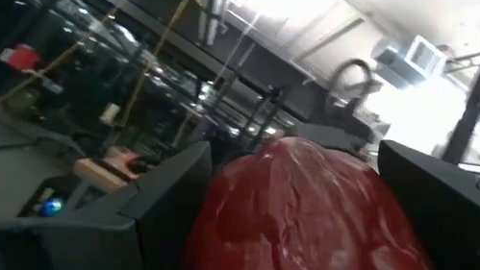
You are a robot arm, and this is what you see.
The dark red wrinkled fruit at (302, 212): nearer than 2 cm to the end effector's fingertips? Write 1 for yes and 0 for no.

0

